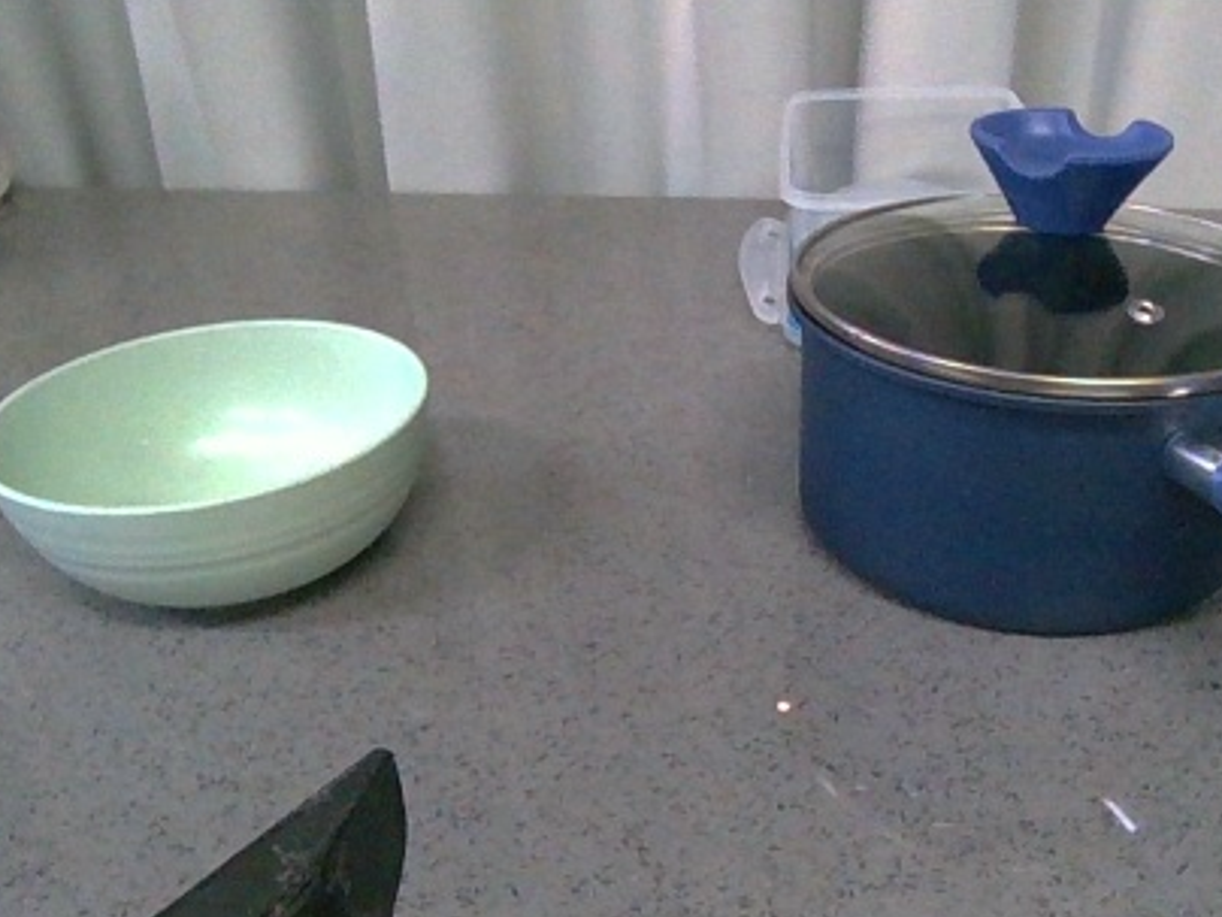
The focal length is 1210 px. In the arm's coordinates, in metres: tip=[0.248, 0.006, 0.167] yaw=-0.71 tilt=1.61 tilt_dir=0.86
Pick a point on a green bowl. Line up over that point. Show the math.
Green bowl: at (195, 467)
Where the gripper would land: below the image
Error right in the image ~ -0.222 m
Error up in the image ~ 0.312 m
Image right, in the arm's axes = (cos(yaw), sin(yaw)) = (cos(-0.71), sin(-0.71)) = (0.758, -0.652)
Image up, in the arm's axes = (-sin(yaw), cos(yaw)) = (0.652, 0.758)
Move = error right * image right + error up * image up = -0.222 * (0.758, -0.652) + 0.312 * (0.652, 0.758) = (0.035, 0.381) m
Goal = tip + move = (0.248, 0.006) + (0.035, 0.381) = (0.283, 0.387) m
Length of the move = sqrt(0.035**2 + 0.381**2) = 0.383 m
Lined up to begin with (within 0.02 m)? 0.383 >= 0.02, so no
